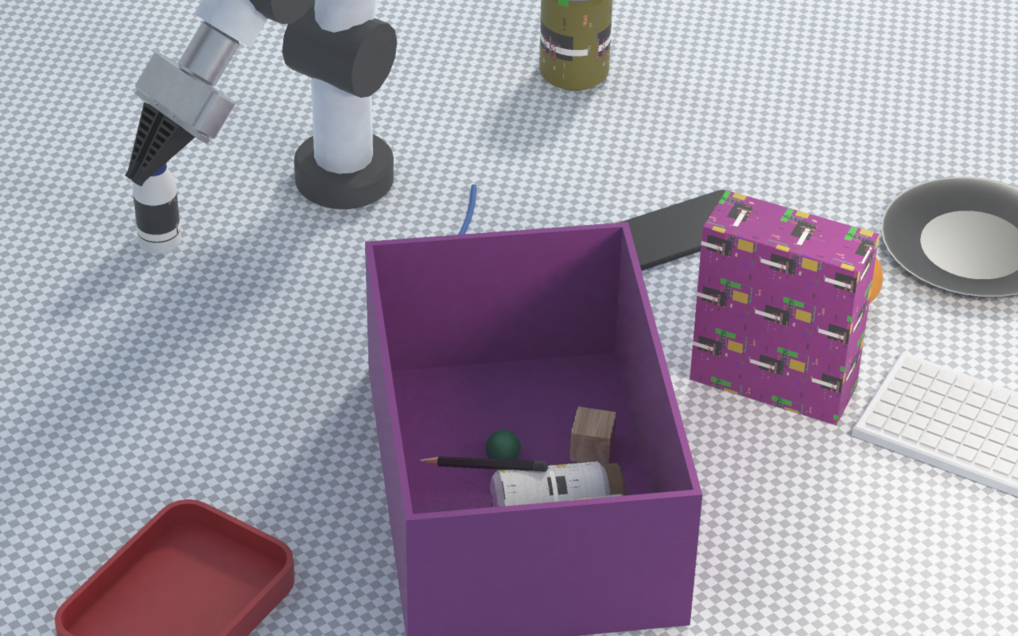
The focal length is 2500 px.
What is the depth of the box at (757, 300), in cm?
245.7
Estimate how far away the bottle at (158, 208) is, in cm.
261.6
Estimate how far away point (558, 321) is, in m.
2.529
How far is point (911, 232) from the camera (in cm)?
271.4
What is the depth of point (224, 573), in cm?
232.8
